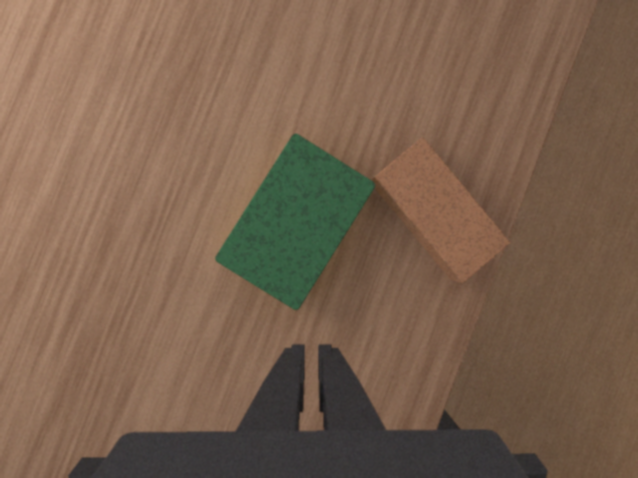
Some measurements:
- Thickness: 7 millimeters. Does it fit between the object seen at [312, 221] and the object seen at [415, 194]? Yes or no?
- No.
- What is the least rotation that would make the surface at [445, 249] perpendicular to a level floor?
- ~89 degrees.
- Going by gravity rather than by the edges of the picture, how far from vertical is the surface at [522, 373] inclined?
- ~0 degrees.
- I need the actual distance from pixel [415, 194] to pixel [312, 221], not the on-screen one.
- ~78 millimeters.
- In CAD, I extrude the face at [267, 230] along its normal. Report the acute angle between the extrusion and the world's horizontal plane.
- ~90 degrees.
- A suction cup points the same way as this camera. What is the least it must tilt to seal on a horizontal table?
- ~2 degrees.
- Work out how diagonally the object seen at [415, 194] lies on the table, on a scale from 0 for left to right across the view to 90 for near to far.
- ~50 degrees.
